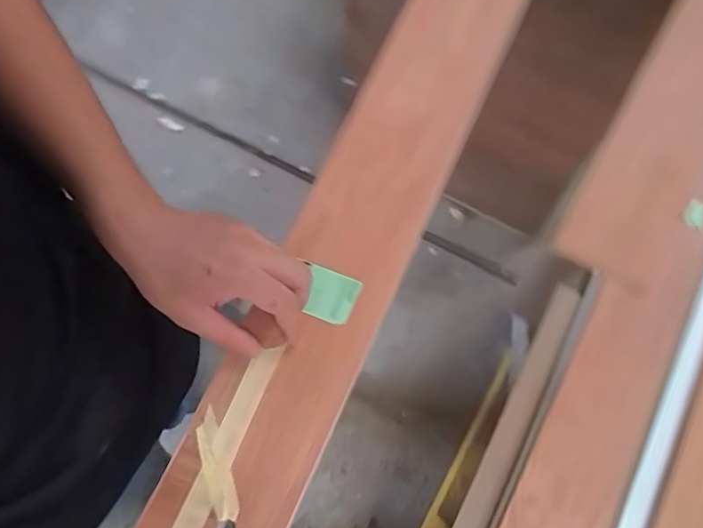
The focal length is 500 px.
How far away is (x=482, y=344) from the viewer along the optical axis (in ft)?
4.037

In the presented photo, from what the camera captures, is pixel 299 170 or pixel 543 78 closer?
pixel 543 78

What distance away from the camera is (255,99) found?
63.81 inches

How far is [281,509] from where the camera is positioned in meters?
0.353

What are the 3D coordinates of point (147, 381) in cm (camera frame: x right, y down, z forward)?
(-17.2, 10.1, 43.4)

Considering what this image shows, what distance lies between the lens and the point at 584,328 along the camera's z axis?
2.161ft

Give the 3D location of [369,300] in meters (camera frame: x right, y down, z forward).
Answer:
(0.015, 0.030, 0.396)

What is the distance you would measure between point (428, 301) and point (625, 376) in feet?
2.363

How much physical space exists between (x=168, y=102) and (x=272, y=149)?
35.4 cm

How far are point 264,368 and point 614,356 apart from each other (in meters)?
0.498

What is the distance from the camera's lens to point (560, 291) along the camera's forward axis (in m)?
0.701

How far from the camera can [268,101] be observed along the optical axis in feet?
5.269

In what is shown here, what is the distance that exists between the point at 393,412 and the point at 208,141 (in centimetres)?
94.7

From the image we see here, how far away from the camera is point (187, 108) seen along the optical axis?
5.227 feet

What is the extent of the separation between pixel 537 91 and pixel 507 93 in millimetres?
66

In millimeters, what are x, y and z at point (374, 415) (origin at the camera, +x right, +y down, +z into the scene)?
(60, 391, 1258)

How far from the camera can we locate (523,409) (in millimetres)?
692

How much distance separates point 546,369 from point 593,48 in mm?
509

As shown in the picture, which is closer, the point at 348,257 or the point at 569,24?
the point at 348,257

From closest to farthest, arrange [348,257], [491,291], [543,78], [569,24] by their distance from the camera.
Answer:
[348,257] → [569,24] → [543,78] → [491,291]

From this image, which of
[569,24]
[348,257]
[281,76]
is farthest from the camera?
[281,76]

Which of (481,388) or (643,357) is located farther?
(481,388)

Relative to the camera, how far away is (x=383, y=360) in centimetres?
128.8
